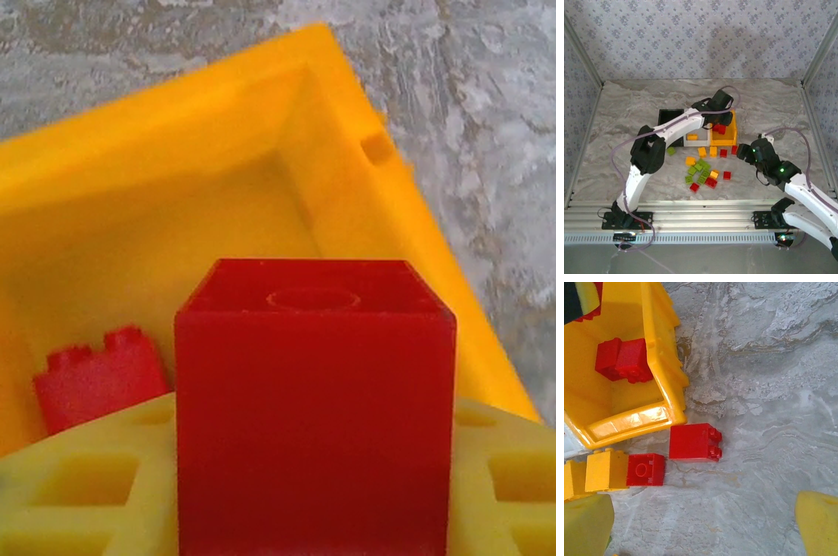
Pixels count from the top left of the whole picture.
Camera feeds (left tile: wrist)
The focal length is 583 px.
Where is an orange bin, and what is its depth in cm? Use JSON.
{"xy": [120, 207], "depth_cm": 16.9}
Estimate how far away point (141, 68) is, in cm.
21.2
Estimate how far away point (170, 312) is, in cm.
19.0
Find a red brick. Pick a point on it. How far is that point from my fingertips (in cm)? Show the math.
Where the fingertips would meet: pixel (310, 426), depth ≈ 9.3 cm
Red brick: pixel (313, 414), depth ≈ 5.2 cm
Ahead = object depth - fingertip depth = 5.2 - 9.3 = -4.1 cm
Right of the fingertips ≈ 0.0 cm
Down from the fingertips ≈ -1.7 cm
Distance = sqrt(ahead^2 + right^2 + down^2) = sqrt((-4.1)^2 + 0.0^2 + (-1.7)^2) = 4.4 cm
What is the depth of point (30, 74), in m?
0.205
